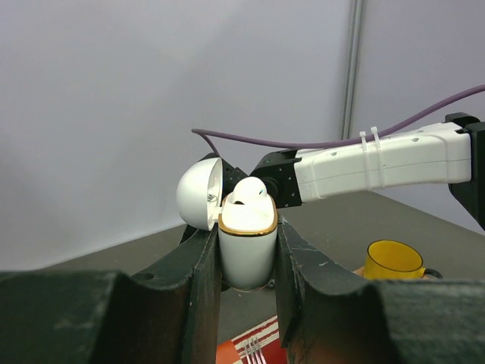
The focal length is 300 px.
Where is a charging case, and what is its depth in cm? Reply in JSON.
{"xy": [246, 215], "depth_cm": 11.5}
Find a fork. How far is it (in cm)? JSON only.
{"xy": [253, 350], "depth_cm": 43.4}
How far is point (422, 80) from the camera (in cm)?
80.0
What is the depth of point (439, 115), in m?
0.78
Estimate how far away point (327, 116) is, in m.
1.01
